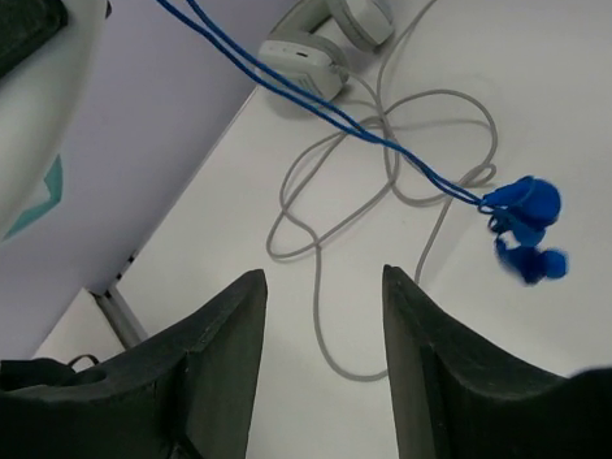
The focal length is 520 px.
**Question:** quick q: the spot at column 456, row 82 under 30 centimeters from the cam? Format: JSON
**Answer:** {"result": false}

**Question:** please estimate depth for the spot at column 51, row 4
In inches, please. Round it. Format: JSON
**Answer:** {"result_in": 6}

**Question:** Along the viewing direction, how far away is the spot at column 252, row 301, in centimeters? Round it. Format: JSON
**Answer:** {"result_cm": 12}

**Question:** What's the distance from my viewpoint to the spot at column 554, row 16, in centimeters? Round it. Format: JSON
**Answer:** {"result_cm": 46}

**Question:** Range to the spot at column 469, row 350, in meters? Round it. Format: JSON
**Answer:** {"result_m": 0.08}

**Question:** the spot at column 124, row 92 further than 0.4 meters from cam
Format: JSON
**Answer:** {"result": true}

